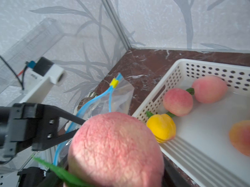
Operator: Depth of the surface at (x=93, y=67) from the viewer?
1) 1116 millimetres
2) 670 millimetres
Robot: 2
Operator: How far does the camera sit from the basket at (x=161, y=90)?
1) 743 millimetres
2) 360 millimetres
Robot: 2
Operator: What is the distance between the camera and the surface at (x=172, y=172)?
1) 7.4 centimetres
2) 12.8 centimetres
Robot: 1
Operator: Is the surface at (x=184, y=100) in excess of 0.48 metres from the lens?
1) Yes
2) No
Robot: 2
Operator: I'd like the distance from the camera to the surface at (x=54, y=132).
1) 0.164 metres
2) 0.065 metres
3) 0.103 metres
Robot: 1
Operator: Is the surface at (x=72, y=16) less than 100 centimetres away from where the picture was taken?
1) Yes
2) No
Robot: 1
